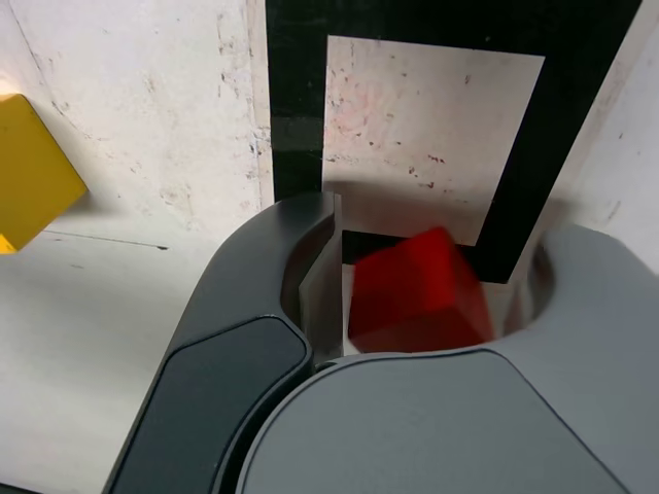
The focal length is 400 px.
| camera-to-spot at pixel <565, 173> distance (m) | 0.132 |
| the spot at pixel <249, 109> or the spot at pixel <287, 368> farther away | spot at pixel <249, 109> |
| distance the spot at pixel <249, 109> to the spot at pixel <95, 51> (m) | 0.051 |
| nearer of the spot at pixel <95, 51> and the spot at pixel <173, 382> | spot at pixel <173, 382> |
| the spot at pixel <455, 193> z-depth (m) | 0.142 |
